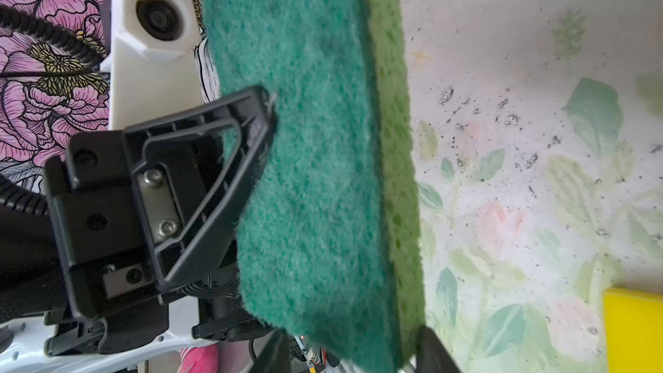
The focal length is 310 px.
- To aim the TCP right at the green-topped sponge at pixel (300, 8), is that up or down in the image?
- Up
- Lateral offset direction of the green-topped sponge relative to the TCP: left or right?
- Left
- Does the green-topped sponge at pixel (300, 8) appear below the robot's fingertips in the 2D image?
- No
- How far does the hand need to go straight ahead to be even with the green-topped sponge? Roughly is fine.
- ~1 inch
